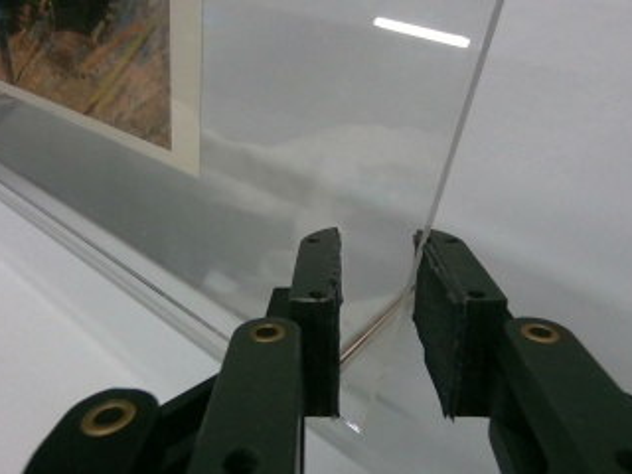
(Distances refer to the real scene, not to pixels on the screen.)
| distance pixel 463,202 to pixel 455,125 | 5.0 centimetres |
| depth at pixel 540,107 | 22.1 centimetres |
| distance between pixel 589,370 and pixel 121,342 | 16.8 centimetres |
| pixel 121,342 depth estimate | 17.8 centimetres |
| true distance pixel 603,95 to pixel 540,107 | 3.5 centimetres |
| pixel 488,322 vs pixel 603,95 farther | pixel 603,95 |
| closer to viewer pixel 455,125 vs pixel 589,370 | pixel 589,370 |
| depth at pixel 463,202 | 19.2 centimetres |
